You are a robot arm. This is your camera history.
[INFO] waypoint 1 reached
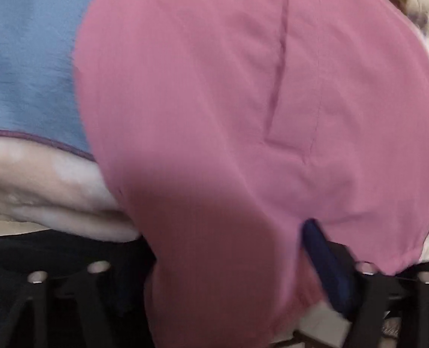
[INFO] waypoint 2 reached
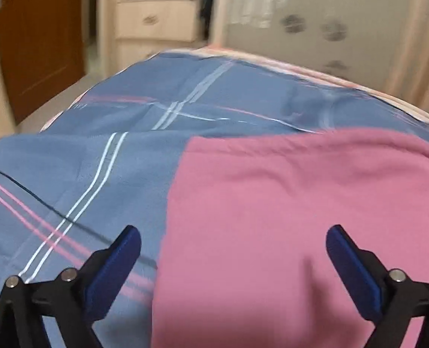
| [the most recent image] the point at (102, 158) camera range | 26.5 centimeters |
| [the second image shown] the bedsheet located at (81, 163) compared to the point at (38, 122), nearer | The bedsheet located at (81, 163) |
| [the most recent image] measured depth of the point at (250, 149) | 23.3 centimeters |
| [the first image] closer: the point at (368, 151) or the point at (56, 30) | The point at (56, 30) |
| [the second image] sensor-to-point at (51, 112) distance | 134.8 centimeters |
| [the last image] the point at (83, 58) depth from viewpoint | 165.5 centimeters |
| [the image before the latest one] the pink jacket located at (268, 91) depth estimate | 9.7 centimeters |
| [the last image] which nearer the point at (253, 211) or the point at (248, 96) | The point at (253, 211) |
